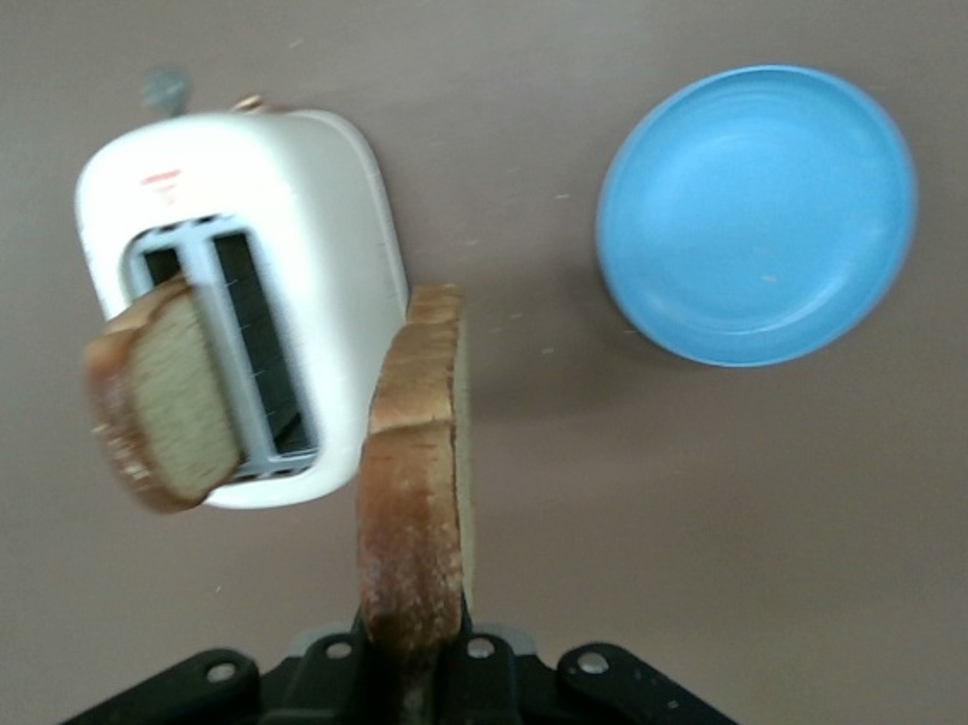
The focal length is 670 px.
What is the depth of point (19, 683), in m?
0.682
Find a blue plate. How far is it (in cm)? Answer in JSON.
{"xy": [756, 204], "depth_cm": 45.1}
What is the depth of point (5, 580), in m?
0.643
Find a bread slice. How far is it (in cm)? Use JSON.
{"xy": [167, 436], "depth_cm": 31.7}
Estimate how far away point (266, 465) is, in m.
0.383
